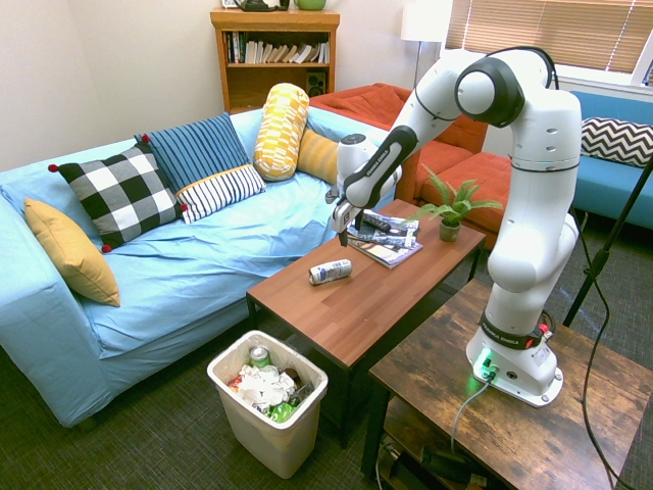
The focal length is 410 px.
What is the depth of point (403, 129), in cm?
85.1
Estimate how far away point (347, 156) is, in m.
1.04
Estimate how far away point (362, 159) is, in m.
1.05
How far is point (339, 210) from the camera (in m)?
1.12
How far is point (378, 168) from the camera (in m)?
0.92
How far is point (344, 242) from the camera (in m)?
1.24
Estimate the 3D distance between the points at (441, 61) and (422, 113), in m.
0.10
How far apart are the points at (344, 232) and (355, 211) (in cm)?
6.9
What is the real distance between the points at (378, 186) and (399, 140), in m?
0.13
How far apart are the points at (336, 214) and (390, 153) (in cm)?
28.5
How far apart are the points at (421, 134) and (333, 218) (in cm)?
37.1
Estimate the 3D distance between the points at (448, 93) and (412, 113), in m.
0.09
